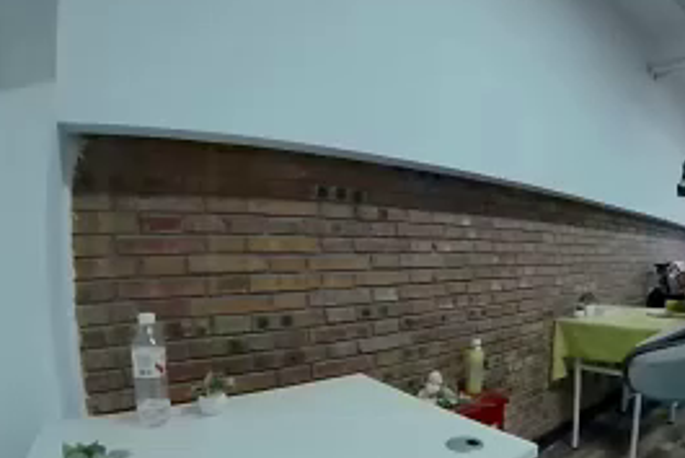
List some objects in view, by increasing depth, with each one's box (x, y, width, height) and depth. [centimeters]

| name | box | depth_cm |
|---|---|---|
| clear plastic water bottle | [132, 313, 39, 114] | 66.9 |
| small green potted plant | [196, 370, 34, 47] | 75.5 |
| red plastic container | [455, 391, 54, 39] | 145.8 |

